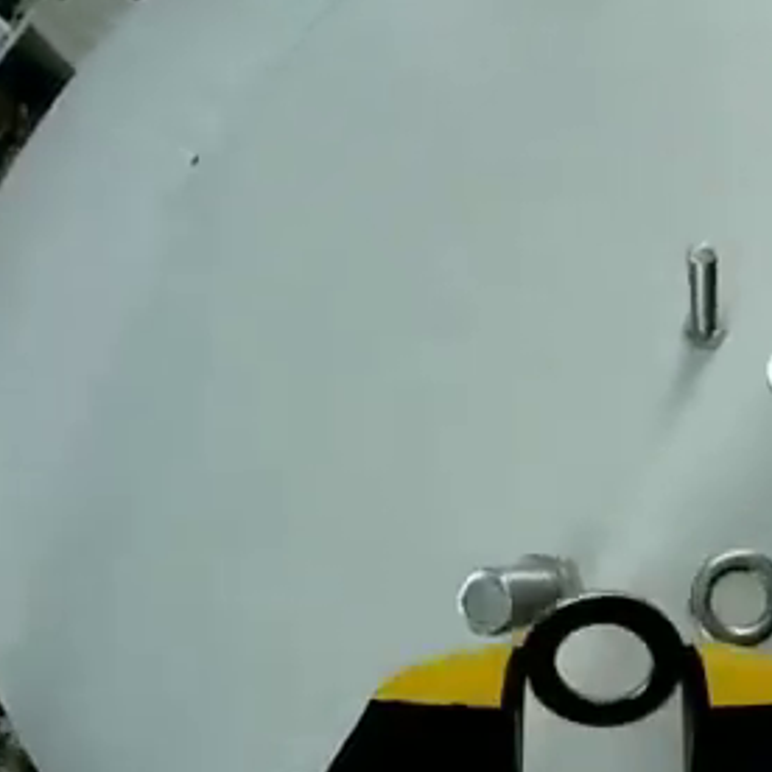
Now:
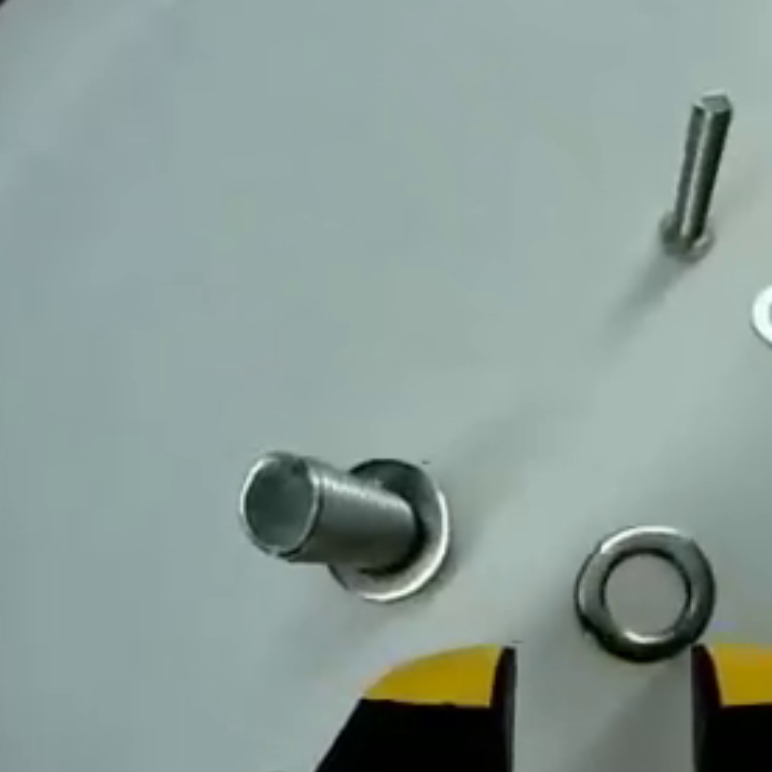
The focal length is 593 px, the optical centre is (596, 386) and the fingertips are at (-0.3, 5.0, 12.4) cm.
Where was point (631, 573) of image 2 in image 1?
[726, 587]
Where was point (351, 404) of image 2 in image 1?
[476, 513]
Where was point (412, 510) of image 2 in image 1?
[550, 577]
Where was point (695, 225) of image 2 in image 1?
[708, 322]
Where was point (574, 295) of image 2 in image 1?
[629, 397]
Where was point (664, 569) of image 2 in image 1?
[748, 580]
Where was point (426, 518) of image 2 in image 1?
[563, 583]
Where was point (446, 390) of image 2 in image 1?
[548, 490]
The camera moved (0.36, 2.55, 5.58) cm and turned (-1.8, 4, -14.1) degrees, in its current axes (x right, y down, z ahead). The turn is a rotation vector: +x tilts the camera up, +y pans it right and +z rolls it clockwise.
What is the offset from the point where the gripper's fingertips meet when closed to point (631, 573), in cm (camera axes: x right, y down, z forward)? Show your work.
In image 1: (726, 587)
Lens distortion: too large to triangulate
Depth by eye ≈ 15.1 cm
Right of the camera = (x - centre x) × depth / focal length = (631 - 596) × 15.1 / 593 = 0.9 cm
Down from the camera = (y - centre y) × depth / focal length = (573 - 386) × 15.1 / 593 = 4.8 cm
Offset = (right, down, depth) - fingertips = (0.9, 4.8, 15.1) - (-0.3, 5.0, 12.4) = (1.2, -0.2, 2.7) cm
Between the fingers? no
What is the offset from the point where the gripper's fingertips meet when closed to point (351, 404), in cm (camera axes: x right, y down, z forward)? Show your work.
In image 1: (476, 513)
Lens distortion: too large to triangulate
Depth by eye ≈ 16.6 cm
Right of the camera ≈ -7.3 cm
Down from the camera ≈ 0.5 cm
Offset = (right, down, depth) - fingertips = (-7.3, 0.5, 16.6) - (-0.3, 5.0, 12.4) = (-7.0, -4.5, 4.2) cm
Between the fingers? no
